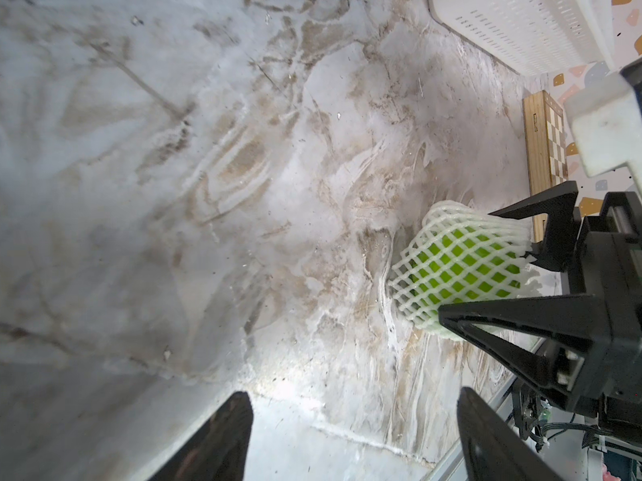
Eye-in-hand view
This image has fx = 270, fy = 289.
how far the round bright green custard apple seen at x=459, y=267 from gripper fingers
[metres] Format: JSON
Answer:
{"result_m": 0.112}
